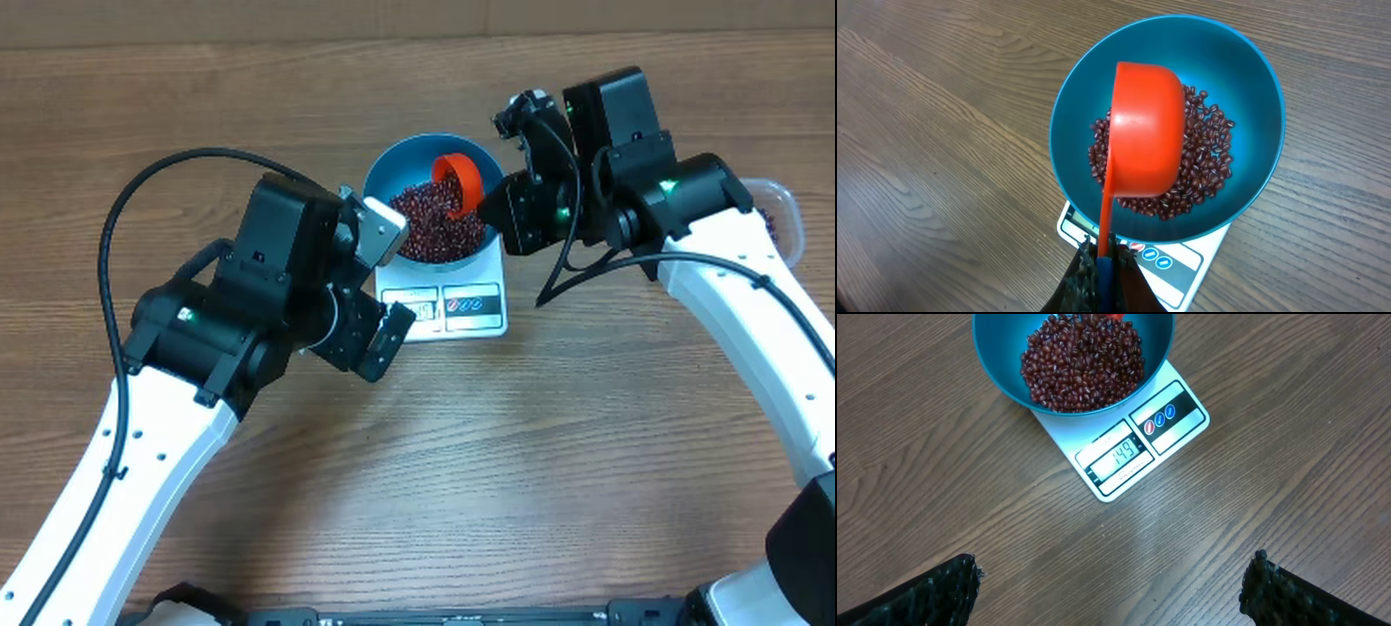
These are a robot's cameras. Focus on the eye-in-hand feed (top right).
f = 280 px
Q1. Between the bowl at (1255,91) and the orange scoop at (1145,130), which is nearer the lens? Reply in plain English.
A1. The orange scoop is closest.

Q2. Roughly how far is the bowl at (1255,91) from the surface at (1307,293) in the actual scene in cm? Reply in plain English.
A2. About 17.1 centimeters.

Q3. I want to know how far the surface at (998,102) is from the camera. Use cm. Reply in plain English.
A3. Roughly 39.8 centimeters.

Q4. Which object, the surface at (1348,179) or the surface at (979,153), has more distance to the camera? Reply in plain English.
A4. The more distant is the surface at (979,153).

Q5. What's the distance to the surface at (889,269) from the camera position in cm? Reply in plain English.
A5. About 40.9 centimeters.

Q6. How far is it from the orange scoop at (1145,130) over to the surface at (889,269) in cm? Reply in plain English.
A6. About 49.1 centimeters.

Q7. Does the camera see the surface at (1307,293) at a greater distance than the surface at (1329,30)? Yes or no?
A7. No

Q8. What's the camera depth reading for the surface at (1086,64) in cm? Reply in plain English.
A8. The camera is 23.4 centimeters from the surface at (1086,64).

